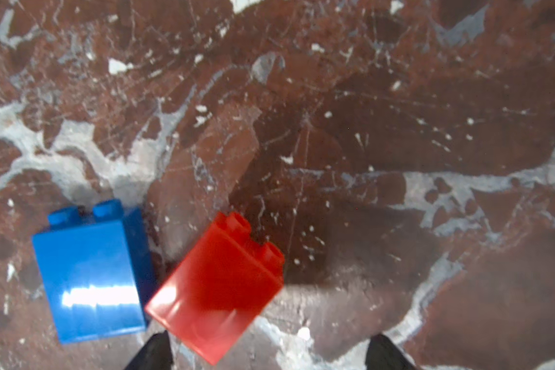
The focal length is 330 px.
Question: to get to the blue lego at 93,253, which way does the gripper go and how far on each axis
I need it in millimeters. A rough figure will do. Return JSON. Count right and down and forward as positive.
Answer: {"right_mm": -59, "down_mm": -13, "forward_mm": 22}

